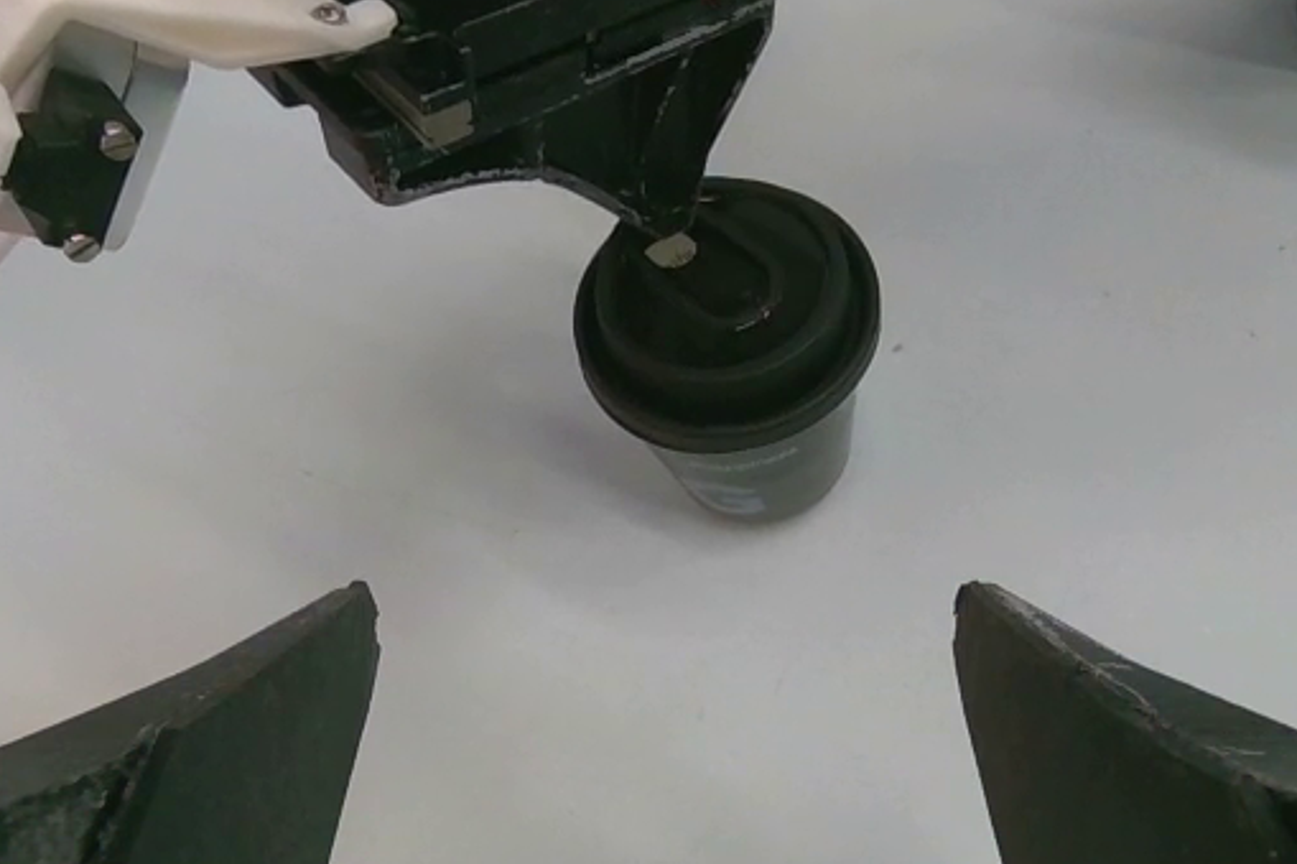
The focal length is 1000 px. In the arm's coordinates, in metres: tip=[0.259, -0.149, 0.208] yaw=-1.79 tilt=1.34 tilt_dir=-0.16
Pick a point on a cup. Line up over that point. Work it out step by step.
Cup: at (730, 350)
Going straight down, the gripper lands at: (815, 811)
Offset right in the image ≈ -0.003 m
Offset up in the image ≈ 0.105 m
Image right, in the arm's axes = (cos(yaw), sin(yaw)) = (cos(-1.79), sin(-1.79)) = (-0.217, -0.976)
Image up, in the arm's axes = (-sin(yaw), cos(yaw)) = (0.976, -0.217)
Move = offset right × image right + offset up × image up = -0.003 × (-0.217, -0.976) + 0.105 × (0.976, -0.217) = (0.103, -0.020) m
New position = tip + move = (0.259, -0.149) + (0.103, -0.020) = (0.362, -0.169) m
Length of the move = √(0.103² + (-0.020)²) = 0.105 m
Already lined up (within 0.02 m)? 0.105 ≥ 0.02, so no
